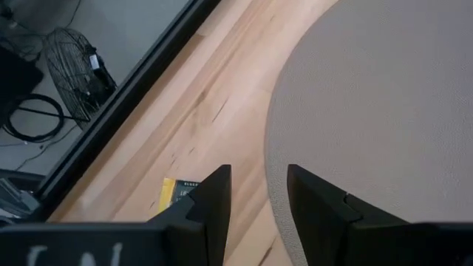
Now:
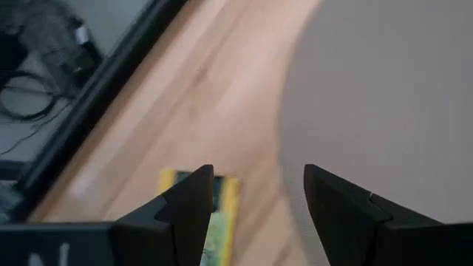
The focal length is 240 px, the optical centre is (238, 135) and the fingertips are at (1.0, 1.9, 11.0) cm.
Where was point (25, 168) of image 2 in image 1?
[45, 178]
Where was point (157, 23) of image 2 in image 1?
[161, 59]
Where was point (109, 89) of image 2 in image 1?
[119, 113]
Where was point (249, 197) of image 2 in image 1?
[238, 202]
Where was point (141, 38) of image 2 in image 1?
[146, 72]
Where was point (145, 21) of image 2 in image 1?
[152, 58]
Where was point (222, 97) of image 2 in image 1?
[219, 115]
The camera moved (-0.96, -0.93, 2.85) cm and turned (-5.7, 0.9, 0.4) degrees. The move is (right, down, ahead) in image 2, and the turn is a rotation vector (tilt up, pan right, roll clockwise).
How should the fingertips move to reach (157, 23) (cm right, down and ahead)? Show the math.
Same point in image 1: (161, 59)
Lens distortion: small
With the camera's turn undone = (161, 59) rotated by (5.7, -0.9, -0.4) degrees = (153, 32)
Shift in y = 32 − 23 = 9 px, too small to triangulate
Estimated depth ≈ 22.6 cm
Right of the camera = (x − centre x) × depth / focal length = (157 − 238) × 22.6 / 240 = -7.6 cm
Down from the camera = (y − centre y) × depth / focal length = (23 − 135) × 22.6 / 240 = -10.5 cm
Offset = (right, down, depth) − fingertips = (-7.6, -10.5, 22.6) − (1.0, 1.9, 11.0) = (-8.6, -12.4, 11.6) cm
Between the fingers? no
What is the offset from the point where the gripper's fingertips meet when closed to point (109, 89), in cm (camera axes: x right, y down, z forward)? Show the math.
Same point in image 1: (119, 113)
Lens distortion: small
With the camera's turn undone = (119, 113) rotated by (5.7, -0.9, -0.4) degrees = (112, 89)
Shift in x = 112 − 109 = 3 px, too small to triangulate
Estimated depth ≈ 22.1 cm
Right of the camera = (x − centre x) × depth / focal length = (109 − 238) × 22.1 / 240 = -11.9 cm
Down from the camera = (y − centre y) × depth / focal length = (89 − 135) × 22.1 / 240 = -4.2 cm
Offset = (right, down, depth) − fingertips = (-11.9, -4.2, 22.1) − (1.0, 1.9, 11.0) = (-12.9, -6.1, 11.1) cm
Between the fingers? no
